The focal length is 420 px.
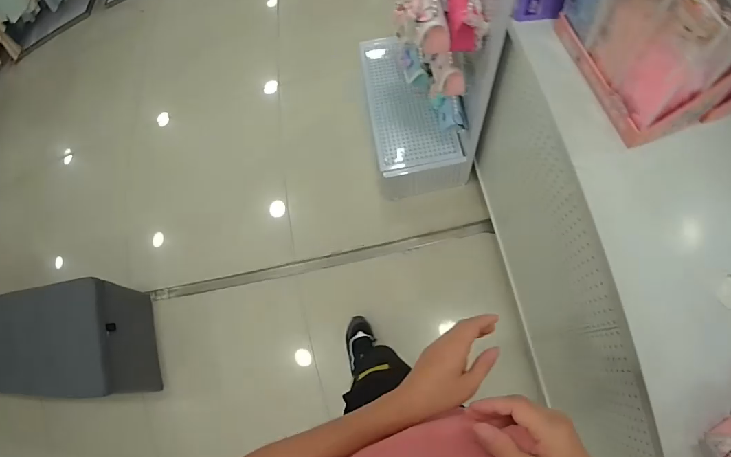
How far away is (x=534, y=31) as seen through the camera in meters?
0.686

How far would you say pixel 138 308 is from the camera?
1.502 meters

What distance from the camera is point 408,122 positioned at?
4.534ft

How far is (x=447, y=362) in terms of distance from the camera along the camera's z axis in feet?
1.433

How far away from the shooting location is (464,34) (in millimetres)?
810

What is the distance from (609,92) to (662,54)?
0.157 metres

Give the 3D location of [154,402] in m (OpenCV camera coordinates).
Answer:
(-1.008, 0.794, 1.645)

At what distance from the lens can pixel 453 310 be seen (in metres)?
1.517

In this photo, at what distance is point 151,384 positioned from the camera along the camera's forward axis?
62.52 inches

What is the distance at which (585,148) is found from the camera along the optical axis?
0.631 meters

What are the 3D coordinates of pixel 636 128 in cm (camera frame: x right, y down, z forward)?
(43.9, -16.2, 57.2)

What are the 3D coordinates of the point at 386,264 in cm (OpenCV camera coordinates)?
(7.8, 13.8, 160.4)

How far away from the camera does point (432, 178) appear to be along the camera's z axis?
1581mm
